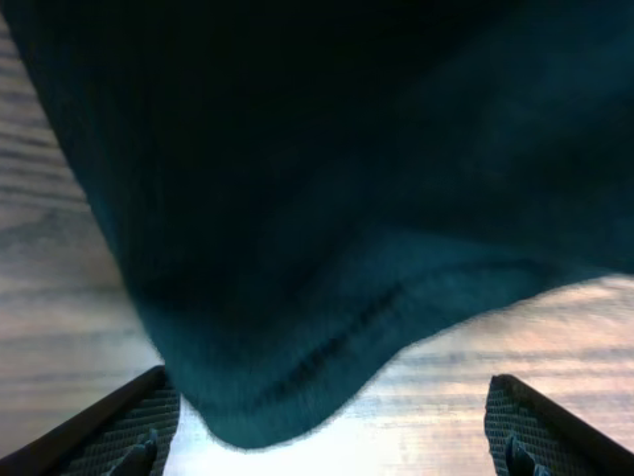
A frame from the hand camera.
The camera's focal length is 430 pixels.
(1) How far off is the spot at (317, 438) from whoever took this picture (cm)?
Solution: about 13.0 centimeters
(2) Please report the distance between the lens and the spot at (37, 377). (Unit: cm)
Solution: about 10.6 centimeters
(3) How far apart, point to point, are the spot at (317, 438) and the spot at (523, 284) (cm)?
Solution: about 7.7 centimeters
(4) How far away does the spot at (79, 374) sit from the point where this was shot (cm)?
Solution: about 10.6 centimeters
(5) What's the distance between the spot at (624, 365) and the spot at (600, 307) (cm)?
Solution: about 2.7 centimeters
